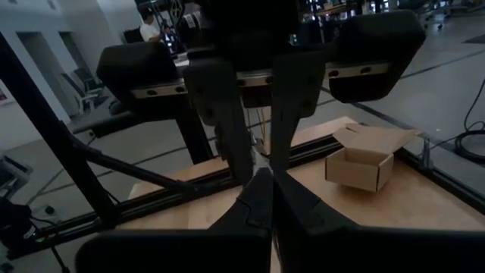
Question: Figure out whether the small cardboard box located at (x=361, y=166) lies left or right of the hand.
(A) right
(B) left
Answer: (A)

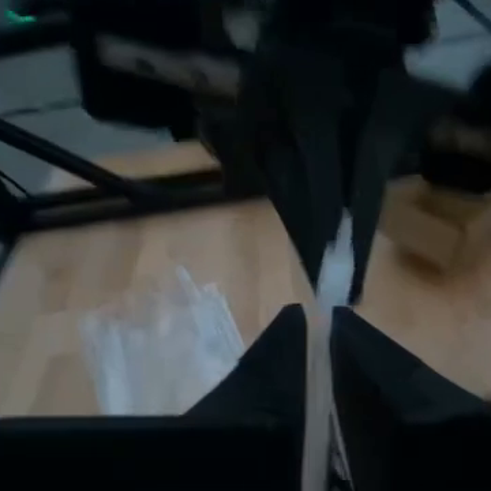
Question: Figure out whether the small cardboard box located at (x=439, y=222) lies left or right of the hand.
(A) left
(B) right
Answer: (B)

